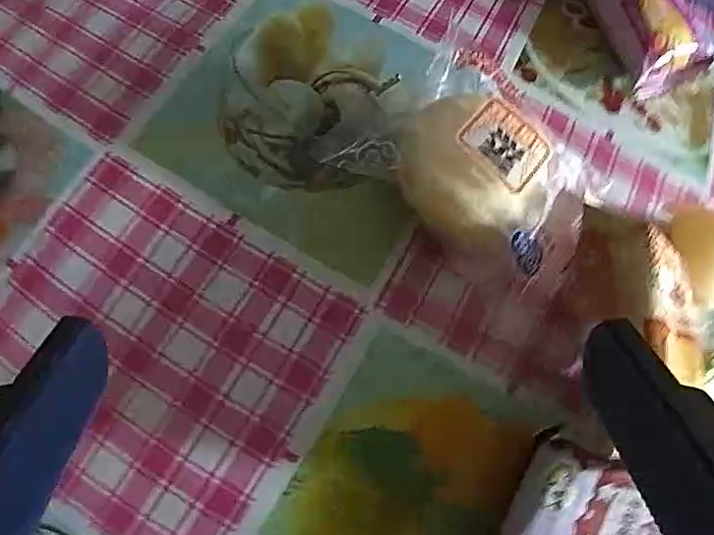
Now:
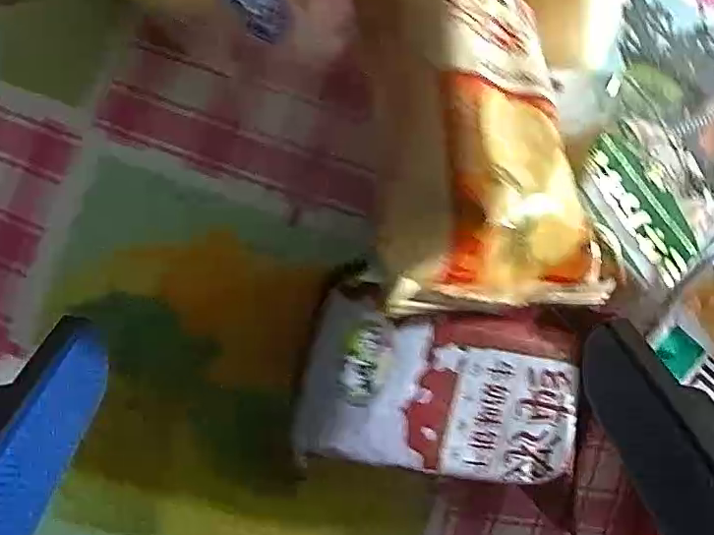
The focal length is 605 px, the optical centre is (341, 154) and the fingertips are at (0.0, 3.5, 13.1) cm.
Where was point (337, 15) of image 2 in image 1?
[564, 259]
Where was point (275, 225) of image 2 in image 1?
[499, 396]
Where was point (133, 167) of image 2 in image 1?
[404, 340]
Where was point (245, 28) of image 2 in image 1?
[515, 265]
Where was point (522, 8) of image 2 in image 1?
[682, 268]
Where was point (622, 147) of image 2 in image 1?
out of view
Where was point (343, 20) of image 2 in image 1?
[567, 262]
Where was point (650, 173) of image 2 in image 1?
out of view
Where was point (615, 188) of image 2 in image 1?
out of view
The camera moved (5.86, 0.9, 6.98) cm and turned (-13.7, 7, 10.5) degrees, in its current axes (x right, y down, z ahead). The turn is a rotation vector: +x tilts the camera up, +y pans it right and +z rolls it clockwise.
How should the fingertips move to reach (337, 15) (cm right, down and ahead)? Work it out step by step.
Same point in image 1: (564, 259)
Lens distortion: too large to triangulate
Estimated depth ≈ 14.7 cm
Right of the camera = (x − centre x) × depth ÷ focal length = (337 − 341) × 14.7 ÷ 605 = -0.1 cm
Down from the camera = (y − centre y) × depth ÷ focal length = (15 − 154) × 14.7 ÷ 605 = -3.4 cm
Offset = (right, down, depth) − fingertips = (-0.1, -3.4, 14.7) − (0.0, 3.5, 13.1) = (-0.1, -6.9, 1.6) cm
Is that point where the fingertips would close? no
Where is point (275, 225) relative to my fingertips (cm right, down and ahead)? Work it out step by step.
Same point in image 1: (499, 396)
Lens distortion: too large to triangulate
Estimated depth ≈ 15.6 cm
Right of the camera = (x − centre x) × depth ÷ focal length = (275 − 341) × 15.6 ÷ 605 = -1.7 cm
Down from the camera = (y − centre y) × depth ÷ focal length = (225 − 154) × 15.6 ÷ 605 = 1.8 cm
Offset = (right, down, depth) − fingertips = (-1.7, 1.8, 15.6) − (0.0, 3.5, 13.1) = (-1.7, -1.7, 2.5) cm
Is that point where the fingertips would close? no
